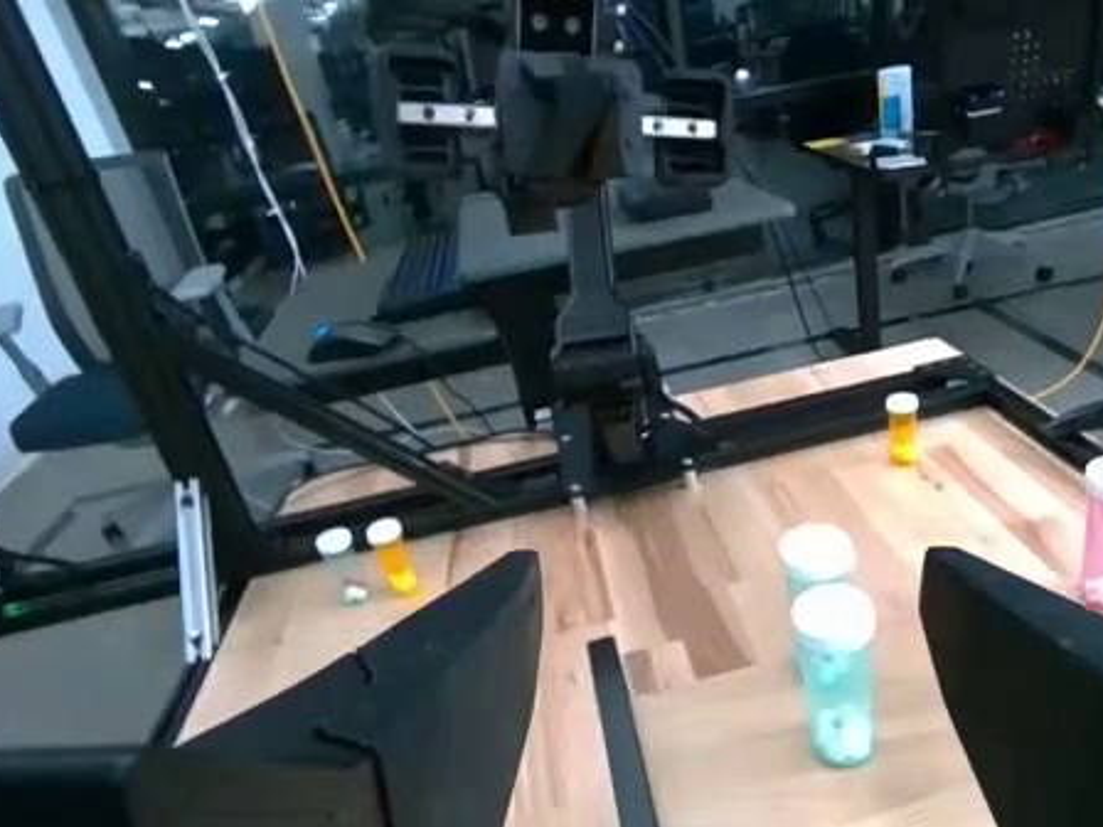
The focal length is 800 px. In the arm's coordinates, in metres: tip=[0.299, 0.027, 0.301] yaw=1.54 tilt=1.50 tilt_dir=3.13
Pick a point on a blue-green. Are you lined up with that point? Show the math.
Blue-green: pixel (833, 670)
Going straight down, the gripper lands: below the picture
Offset right in the picture ≈ 0.023 m
Offset up in the picture ≈ 0.110 m
Picture right, in the arm's axes = (cos(yaw), sin(yaw)) = (cos(1.54), sin(1.54)) = (0.031, 1.000)
Picture up, in the arm's axes = (-sin(yaw), cos(yaw)) = (-1.000, 0.031)
Move = offset right · picture right + offset up · picture up = 0.023 · (0.031, 1.000) + 0.110 · (-1.000, 0.031) = (-0.109, 0.026) m
New position = tip + move = (0.299, 0.027) + (-0.109, 0.026) = (0.190, 0.053) m
Length of the move = √((-0.109)² + 0.026²) = 0.112 m
Lined up (within 0.02 m)? 0.112 ≥ 0.02, so no
